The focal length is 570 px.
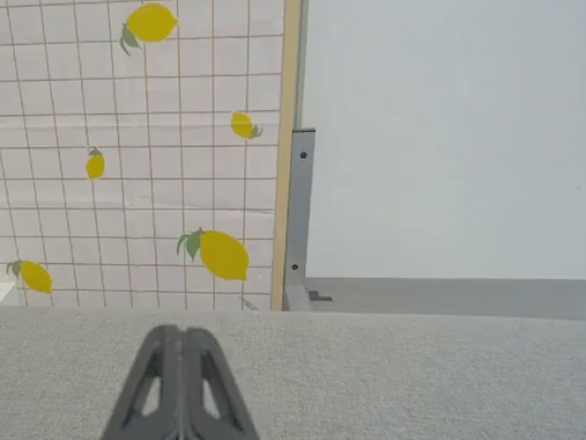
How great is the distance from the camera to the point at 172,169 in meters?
0.903

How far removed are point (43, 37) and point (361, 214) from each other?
63.7 centimetres

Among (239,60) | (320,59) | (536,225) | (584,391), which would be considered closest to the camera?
(584,391)

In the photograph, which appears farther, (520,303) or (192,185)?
(520,303)

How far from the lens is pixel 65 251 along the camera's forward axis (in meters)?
0.938

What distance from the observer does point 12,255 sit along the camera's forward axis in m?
0.932

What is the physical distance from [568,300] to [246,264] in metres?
0.653

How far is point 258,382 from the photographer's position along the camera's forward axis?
0.355 metres

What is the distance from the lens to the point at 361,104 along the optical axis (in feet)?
3.495

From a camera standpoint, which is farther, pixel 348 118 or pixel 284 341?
pixel 348 118

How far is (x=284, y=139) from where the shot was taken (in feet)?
2.956

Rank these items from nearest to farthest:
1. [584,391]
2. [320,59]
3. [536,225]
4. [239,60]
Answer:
1. [584,391]
2. [239,60]
3. [320,59]
4. [536,225]

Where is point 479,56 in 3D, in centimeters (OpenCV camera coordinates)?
(29.2, -26.1, 105.5)

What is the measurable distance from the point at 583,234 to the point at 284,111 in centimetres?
63.4

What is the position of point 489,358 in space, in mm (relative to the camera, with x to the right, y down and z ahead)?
(130, 94, 415)

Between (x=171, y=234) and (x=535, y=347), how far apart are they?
0.623m

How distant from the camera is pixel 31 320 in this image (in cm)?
41.8

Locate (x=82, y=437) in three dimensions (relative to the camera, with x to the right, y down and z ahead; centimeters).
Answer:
(-11.2, 11.8, 28.7)

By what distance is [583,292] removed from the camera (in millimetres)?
1222

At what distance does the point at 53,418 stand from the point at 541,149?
1.011 meters

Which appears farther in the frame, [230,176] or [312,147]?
[312,147]

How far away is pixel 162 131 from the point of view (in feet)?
2.894

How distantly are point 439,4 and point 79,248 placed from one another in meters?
0.704
